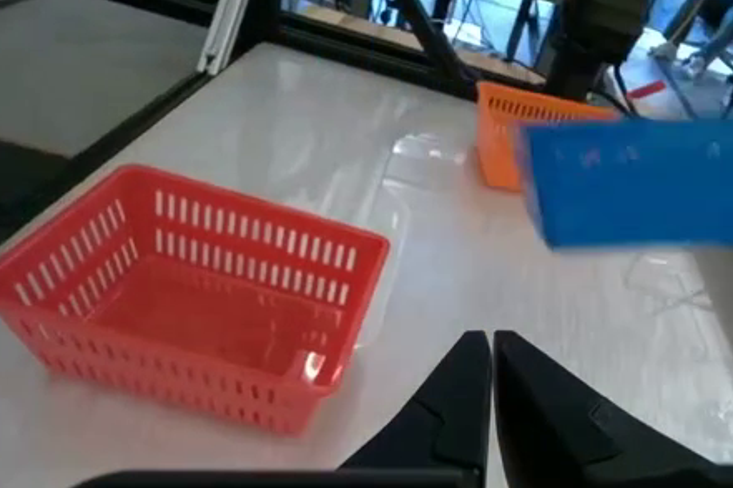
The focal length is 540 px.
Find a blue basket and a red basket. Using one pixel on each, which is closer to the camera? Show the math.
Blue basket: pixel (732, 181), depth ≈ 21.4 cm
Red basket: pixel (182, 294), depth ≈ 30.5 cm
Compare the depths: 21.4 < 30.5
Answer: blue basket
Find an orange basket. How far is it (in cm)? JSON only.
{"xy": [507, 105], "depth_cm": 55.1}
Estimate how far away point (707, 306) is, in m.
0.432
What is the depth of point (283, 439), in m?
0.260
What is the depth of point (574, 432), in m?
0.065
